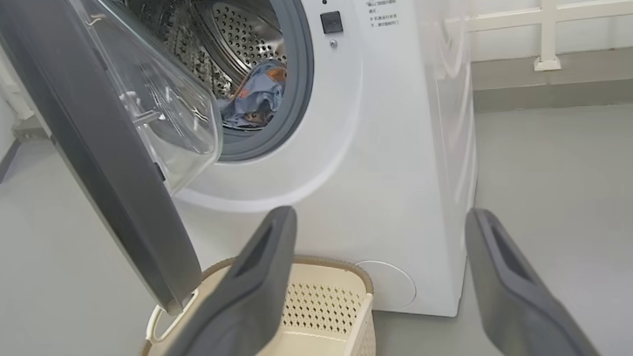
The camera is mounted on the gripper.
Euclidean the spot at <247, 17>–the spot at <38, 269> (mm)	825
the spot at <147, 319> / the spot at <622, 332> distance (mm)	816
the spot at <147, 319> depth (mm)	852
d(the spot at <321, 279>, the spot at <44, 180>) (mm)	1460
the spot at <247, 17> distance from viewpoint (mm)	894
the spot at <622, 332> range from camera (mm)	550
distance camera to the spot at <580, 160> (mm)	927
